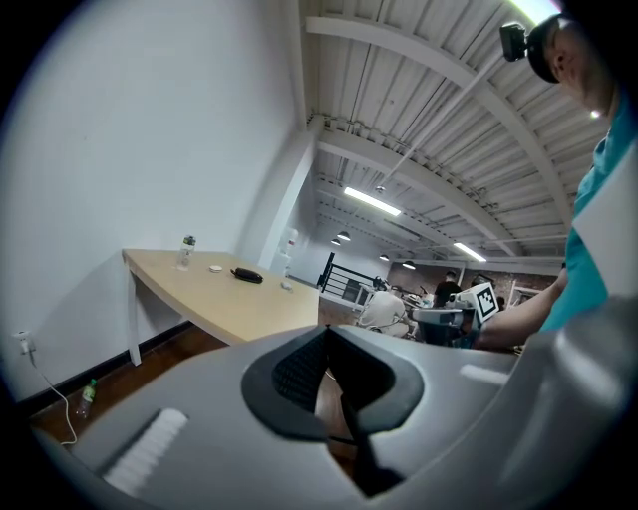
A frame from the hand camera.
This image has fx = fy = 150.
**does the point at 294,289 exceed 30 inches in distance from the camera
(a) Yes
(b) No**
a

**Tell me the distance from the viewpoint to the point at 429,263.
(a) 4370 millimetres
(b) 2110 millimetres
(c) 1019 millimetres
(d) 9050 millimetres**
a

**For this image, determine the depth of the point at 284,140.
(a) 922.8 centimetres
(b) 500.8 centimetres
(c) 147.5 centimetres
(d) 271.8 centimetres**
c

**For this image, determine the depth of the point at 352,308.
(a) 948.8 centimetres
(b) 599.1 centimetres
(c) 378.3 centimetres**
c

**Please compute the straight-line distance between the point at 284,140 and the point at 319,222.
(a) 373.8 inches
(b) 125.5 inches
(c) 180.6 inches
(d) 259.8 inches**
b

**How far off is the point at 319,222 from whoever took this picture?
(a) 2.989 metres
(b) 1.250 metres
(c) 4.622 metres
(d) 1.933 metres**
c

